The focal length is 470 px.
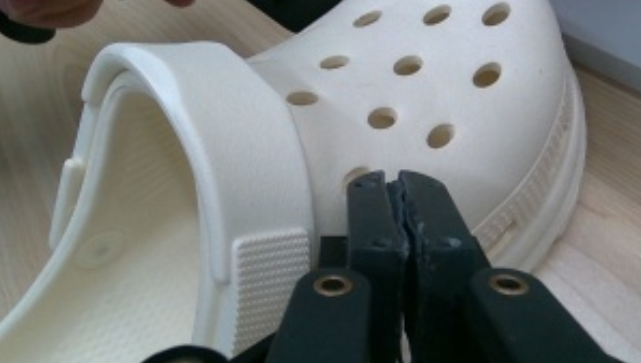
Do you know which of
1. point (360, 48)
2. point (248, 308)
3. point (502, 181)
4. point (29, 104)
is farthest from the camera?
point (29, 104)

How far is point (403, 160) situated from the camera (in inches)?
4.09

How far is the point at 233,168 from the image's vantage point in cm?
8.7

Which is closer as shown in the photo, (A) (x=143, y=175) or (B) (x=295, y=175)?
(B) (x=295, y=175)

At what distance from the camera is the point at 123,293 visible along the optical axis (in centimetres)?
15.4

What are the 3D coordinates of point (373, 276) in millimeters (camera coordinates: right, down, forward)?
(9, 15, 75)

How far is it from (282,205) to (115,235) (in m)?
0.088

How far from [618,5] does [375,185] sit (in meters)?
0.162

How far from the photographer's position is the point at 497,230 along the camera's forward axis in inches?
4.72

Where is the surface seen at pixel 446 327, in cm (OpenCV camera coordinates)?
(2.1, 2.4, 7.5)

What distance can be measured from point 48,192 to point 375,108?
0.215 m

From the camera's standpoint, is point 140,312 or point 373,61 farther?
point 140,312

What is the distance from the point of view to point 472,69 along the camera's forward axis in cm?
11.8

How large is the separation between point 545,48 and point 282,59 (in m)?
0.071

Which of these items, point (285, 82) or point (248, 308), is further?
point (285, 82)

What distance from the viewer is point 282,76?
0.121 metres

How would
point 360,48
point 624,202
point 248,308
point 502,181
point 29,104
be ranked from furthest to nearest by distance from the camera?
point 29,104
point 624,202
point 360,48
point 502,181
point 248,308

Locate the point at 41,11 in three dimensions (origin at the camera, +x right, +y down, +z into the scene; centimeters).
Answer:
(-10.6, -6.5, 18.7)

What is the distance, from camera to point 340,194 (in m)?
0.096

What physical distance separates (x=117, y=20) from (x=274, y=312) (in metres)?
0.307

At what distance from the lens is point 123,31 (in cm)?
31.6

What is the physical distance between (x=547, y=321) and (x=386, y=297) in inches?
0.99

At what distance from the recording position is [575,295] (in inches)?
5.71
